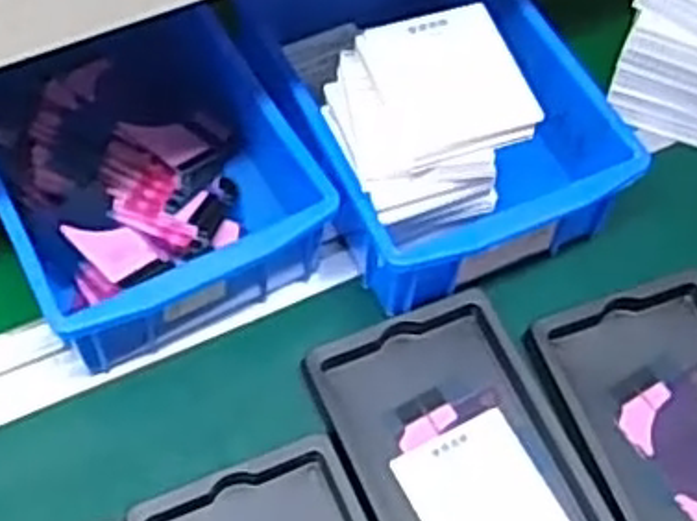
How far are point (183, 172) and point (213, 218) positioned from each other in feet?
0.09

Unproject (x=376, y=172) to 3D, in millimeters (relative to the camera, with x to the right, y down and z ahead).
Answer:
(12, -38, 476)

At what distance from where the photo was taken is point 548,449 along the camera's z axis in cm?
49.3

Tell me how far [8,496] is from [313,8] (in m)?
0.29

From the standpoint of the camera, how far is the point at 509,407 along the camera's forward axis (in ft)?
1.66

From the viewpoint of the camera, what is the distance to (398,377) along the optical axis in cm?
51.0

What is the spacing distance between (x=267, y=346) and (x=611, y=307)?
16.1cm

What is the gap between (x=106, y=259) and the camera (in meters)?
0.51

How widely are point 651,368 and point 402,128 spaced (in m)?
0.17

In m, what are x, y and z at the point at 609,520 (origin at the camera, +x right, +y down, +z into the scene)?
(0.110, 0.109, 0.473)

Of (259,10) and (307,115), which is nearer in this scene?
(307,115)

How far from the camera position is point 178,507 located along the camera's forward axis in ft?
1.53

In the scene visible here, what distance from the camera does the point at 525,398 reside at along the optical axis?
501 mm

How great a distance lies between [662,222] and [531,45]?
0.359ft

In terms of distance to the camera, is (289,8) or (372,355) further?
(289,8)

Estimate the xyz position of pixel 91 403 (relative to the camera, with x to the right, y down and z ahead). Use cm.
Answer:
(-11.6, 6.5, 50.5)

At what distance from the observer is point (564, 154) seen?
1.785 ft

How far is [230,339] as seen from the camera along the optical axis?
1.707 feet

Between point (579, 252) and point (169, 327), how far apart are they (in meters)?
0.20

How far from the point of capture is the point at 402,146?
18.41 inches
